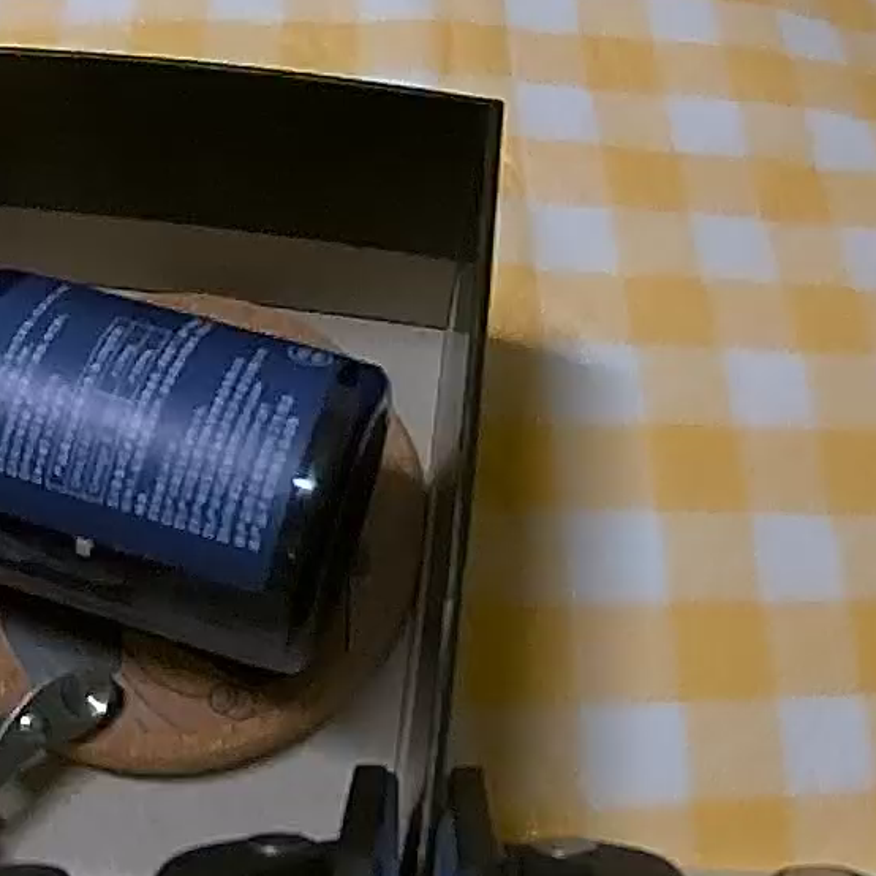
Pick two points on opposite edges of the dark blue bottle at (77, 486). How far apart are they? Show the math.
Actual size ≈ 5.0 cm
Endpoints: (44, 600), (133, 295)
Size in pixels = √((133 - 44)² + (600 - 295)²) = 318 px
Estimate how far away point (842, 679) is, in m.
0.224
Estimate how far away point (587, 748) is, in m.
0.213
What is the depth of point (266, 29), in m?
0.283
